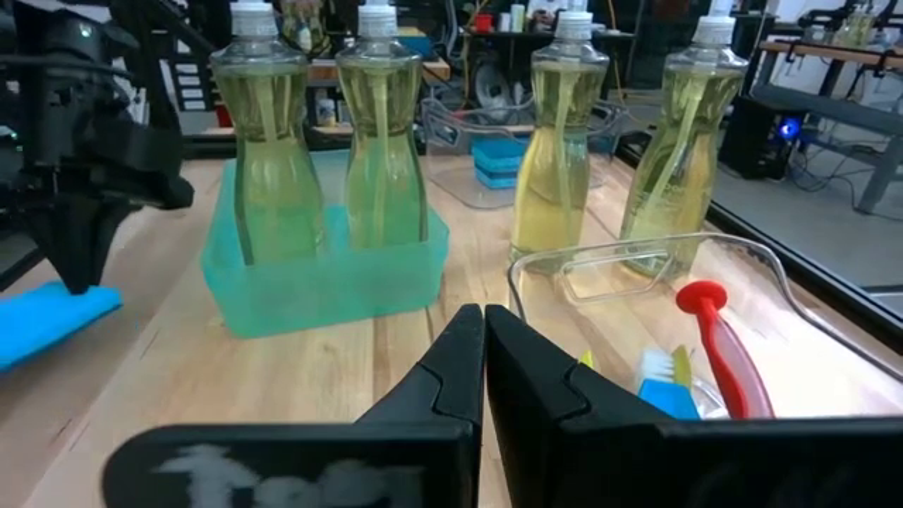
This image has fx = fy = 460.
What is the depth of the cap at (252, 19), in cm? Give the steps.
Physical size ≈ 2.6 cm
Opposite edges: (232, 19), (274, 19)
Size in the image = 274 - 232 = 42 px
Distance = focal length * physical size / size in the image = 460 * 2.6 / 42 = 28.5 cm
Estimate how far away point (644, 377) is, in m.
0.272
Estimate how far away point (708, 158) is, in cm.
40.0
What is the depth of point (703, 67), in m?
0.358
